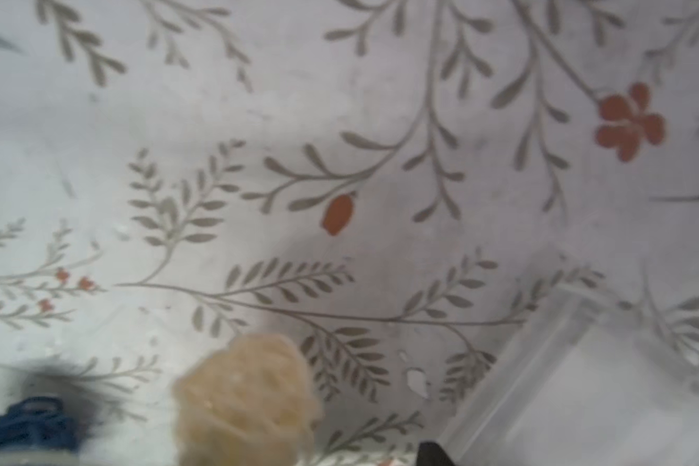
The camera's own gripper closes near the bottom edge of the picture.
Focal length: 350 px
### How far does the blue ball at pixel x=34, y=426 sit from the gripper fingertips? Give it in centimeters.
7.9 cm

